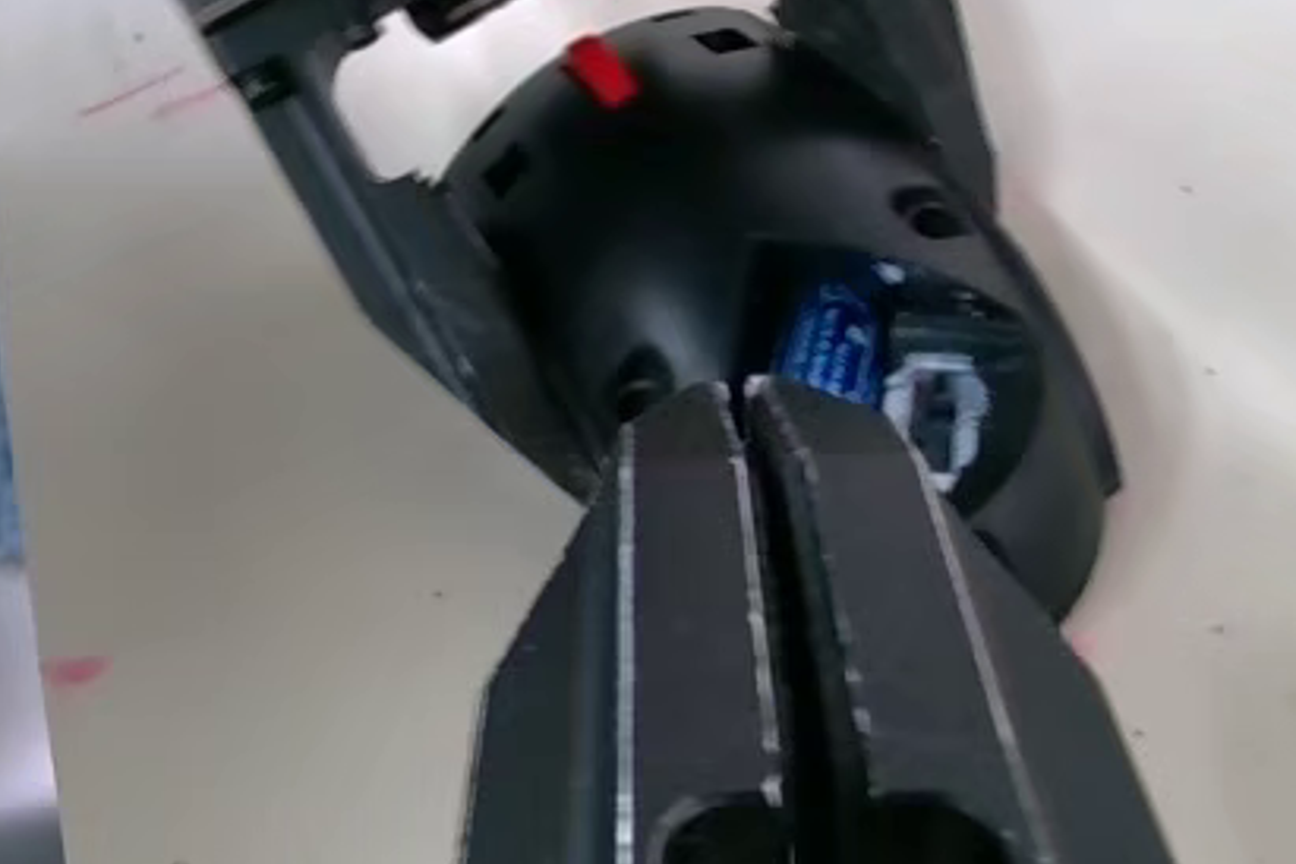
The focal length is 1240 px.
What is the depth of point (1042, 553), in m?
0.139
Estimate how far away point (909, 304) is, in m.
0.142
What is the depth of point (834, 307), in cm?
14.3
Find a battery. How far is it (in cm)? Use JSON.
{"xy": [830, 351], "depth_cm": 14.2}
